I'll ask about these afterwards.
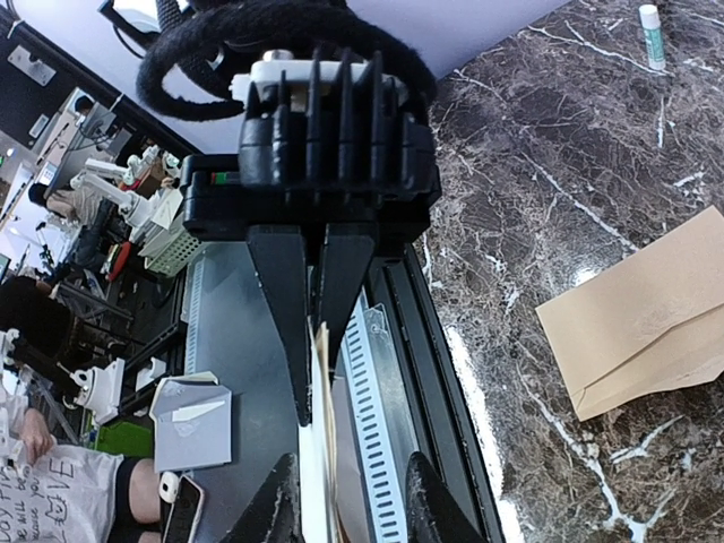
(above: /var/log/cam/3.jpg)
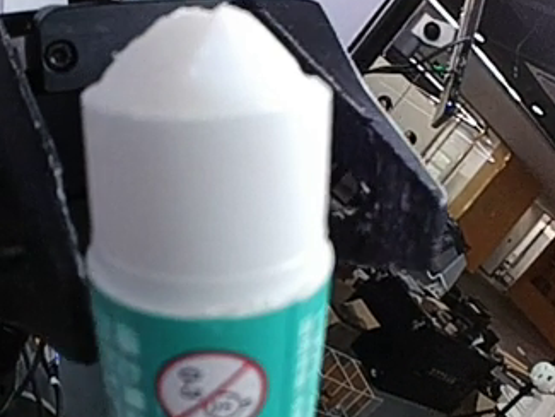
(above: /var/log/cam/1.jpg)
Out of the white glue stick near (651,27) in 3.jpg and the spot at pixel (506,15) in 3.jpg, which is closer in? The white glue stick near (651,27) in 3.jpg.
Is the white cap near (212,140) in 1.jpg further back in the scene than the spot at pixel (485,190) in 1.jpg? Nope.
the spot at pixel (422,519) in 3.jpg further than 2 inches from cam Yep.
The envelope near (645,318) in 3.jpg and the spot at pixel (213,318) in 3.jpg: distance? 26.4 inches.
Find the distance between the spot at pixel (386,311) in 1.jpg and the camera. 143.3 inches.
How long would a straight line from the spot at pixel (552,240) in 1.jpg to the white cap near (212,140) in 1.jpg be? 241.1 inches.
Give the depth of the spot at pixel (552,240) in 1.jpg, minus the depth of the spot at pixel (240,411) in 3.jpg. 195.0 inches.
